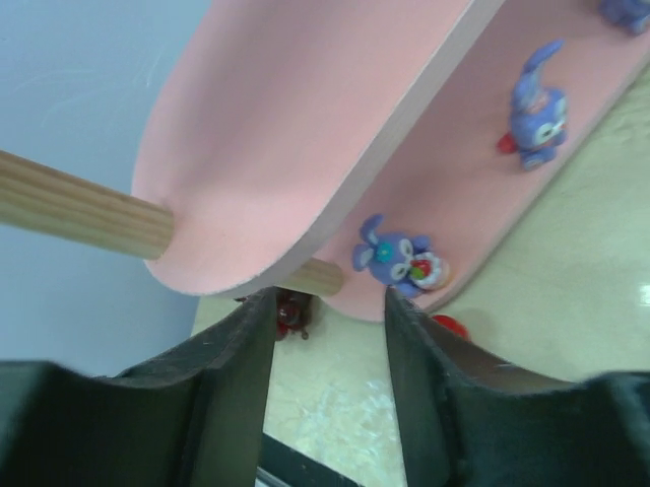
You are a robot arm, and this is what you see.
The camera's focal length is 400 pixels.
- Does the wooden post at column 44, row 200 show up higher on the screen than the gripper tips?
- Yes.
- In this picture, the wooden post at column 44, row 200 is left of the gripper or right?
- Left.
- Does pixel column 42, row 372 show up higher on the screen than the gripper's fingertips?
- No.
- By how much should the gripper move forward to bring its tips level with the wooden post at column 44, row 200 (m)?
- About 0.039 m.
